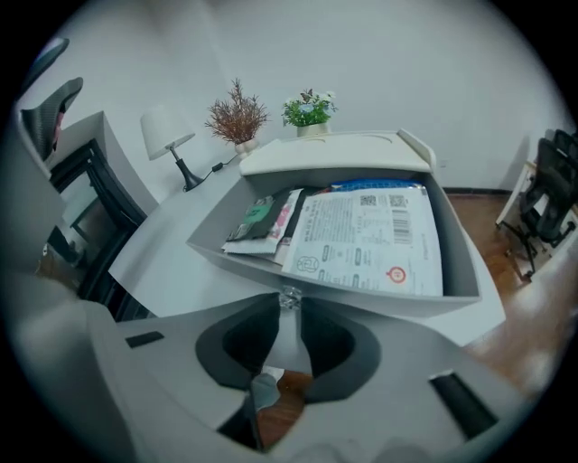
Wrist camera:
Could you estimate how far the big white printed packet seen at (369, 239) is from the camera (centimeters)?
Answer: 9.2 cm.
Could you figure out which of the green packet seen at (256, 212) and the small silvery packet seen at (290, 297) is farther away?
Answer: The green packet.
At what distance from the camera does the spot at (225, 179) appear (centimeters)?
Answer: 42.3 cm.
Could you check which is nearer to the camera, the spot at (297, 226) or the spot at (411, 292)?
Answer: The spot at (411, 292).
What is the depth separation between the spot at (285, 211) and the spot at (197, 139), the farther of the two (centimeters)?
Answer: 64.3 cm.
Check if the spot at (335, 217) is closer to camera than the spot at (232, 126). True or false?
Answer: True.
